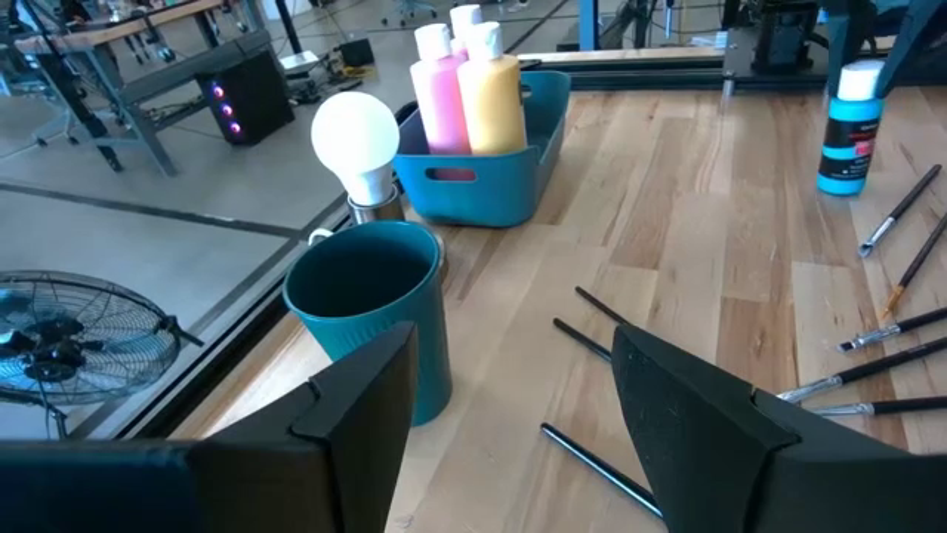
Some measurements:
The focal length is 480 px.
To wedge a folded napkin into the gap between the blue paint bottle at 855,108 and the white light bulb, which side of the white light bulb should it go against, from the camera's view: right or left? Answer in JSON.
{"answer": "right"}
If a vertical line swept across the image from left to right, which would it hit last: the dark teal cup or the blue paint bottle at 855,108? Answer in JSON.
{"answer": "the blue paint bottle"}
